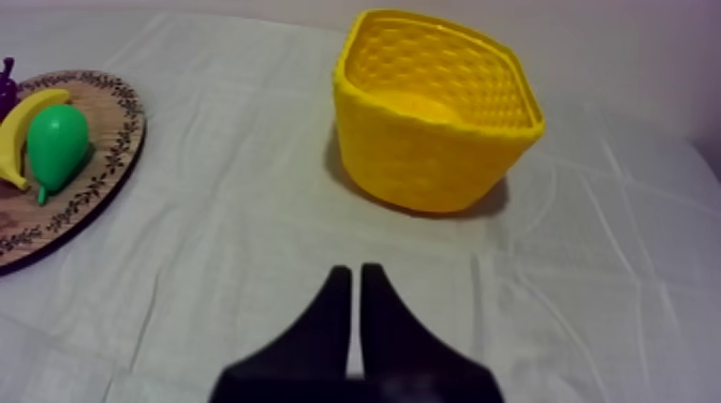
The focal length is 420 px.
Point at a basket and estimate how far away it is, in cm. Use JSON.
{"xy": [416, 92], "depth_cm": 49.9}
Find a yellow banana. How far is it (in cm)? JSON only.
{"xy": [48, 96], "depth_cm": 34.9}
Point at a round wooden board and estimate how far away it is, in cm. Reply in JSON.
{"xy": [39, 227], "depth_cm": 26.6}
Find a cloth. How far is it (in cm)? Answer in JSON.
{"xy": [559, 282], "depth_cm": 35.3}
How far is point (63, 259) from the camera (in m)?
0.26
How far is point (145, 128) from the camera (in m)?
0.38
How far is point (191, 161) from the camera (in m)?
0.36
